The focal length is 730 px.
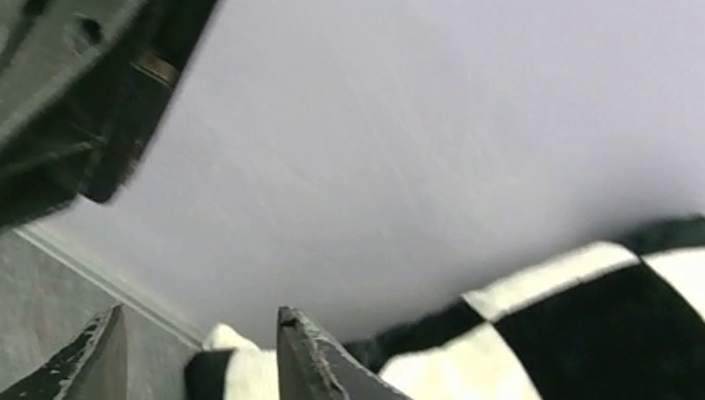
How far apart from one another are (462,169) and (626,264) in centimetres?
17.3

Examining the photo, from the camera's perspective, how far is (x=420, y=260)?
2.778 feet

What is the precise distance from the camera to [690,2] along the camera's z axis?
0.69 metres

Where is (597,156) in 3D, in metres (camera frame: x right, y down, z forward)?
(0.235, -0.042, 0.781)

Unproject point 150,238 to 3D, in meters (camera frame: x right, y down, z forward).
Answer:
(-0.225, 0.043, 0.787)

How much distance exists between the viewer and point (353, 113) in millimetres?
727

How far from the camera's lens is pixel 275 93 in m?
0.70

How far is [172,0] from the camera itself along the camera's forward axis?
205mm

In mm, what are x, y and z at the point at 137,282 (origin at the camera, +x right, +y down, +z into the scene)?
(-248, 95, 811)

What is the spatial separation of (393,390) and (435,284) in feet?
2.56

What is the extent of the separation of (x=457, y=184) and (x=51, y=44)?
2.107ft

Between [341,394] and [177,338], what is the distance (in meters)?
0.72

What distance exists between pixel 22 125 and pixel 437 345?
1.885 feet

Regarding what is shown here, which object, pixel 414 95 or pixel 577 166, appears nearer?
pixel 414 95

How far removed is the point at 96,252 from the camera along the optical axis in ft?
2.57

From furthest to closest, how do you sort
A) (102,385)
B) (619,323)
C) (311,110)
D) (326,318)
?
(326,318)
(311,110)
(619,323)
(102,385)

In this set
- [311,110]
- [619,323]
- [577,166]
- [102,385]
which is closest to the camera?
[102,385]

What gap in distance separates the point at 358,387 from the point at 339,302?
2.565 feet

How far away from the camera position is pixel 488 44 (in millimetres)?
694

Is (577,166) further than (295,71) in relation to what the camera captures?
Yes

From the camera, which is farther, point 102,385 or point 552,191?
point 552,191

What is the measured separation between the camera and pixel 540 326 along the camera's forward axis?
26.96 inches

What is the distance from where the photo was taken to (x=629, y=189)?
0.81 m
